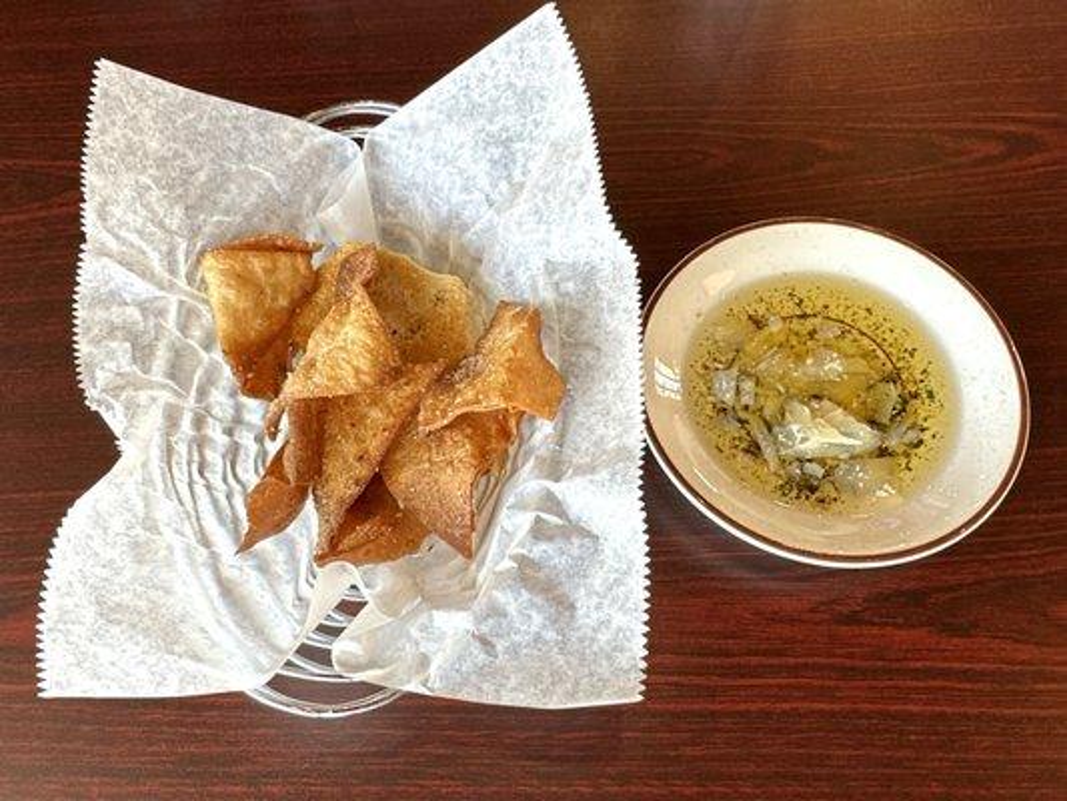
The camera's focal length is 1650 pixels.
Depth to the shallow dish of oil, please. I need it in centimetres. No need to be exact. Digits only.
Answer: 69
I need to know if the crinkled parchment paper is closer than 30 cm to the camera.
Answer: No
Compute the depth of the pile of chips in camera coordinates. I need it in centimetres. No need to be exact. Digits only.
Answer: 62
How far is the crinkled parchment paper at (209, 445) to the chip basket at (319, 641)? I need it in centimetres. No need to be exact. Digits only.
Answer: 9
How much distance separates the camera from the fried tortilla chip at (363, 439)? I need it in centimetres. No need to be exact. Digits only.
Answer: 61
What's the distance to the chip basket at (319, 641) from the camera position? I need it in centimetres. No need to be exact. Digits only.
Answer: 64
